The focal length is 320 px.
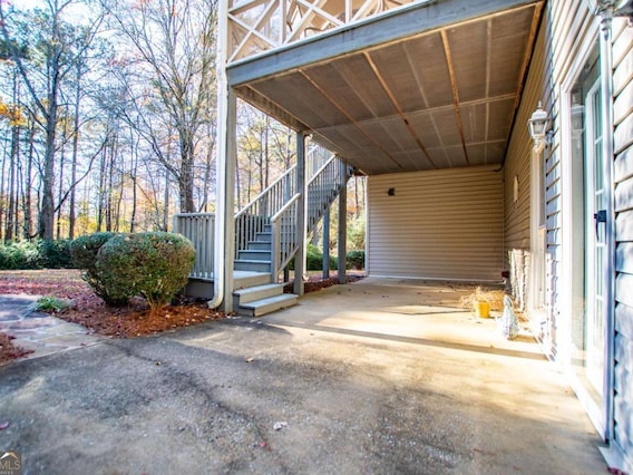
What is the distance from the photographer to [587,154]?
7.76 ft

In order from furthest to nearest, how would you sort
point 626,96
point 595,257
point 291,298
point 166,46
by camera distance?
1. point 166,46
2. point 291,298
3. point 595,257
4. point 626,96

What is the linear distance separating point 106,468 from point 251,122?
592 inches

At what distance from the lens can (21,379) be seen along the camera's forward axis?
2373 millimetres

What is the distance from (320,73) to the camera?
438 centimetres

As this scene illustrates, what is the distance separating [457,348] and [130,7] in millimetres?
10985

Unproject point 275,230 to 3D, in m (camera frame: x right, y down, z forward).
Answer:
(-0.74, -0.13, 5.65)

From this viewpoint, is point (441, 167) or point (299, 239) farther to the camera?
point (441, 167)

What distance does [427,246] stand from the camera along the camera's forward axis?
9.65 metres

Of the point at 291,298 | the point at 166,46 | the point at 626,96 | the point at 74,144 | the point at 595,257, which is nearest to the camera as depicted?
the point at 626,96

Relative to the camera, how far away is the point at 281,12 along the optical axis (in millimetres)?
4413

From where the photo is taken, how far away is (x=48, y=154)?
1181 cm

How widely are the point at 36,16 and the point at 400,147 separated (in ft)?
44.9

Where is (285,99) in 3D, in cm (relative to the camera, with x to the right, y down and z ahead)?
(-52, -232, 532)

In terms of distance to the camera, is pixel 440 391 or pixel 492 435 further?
pixel 440 391

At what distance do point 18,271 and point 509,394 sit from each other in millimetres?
12257

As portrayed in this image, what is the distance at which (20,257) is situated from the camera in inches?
381

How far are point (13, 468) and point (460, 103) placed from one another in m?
6.31

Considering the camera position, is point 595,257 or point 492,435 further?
point 595,257

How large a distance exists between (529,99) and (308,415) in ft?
15.3

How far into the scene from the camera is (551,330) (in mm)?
3065

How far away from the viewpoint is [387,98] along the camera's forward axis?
201 inches

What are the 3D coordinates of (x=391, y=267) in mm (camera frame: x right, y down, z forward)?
(2359, 930, 10057)
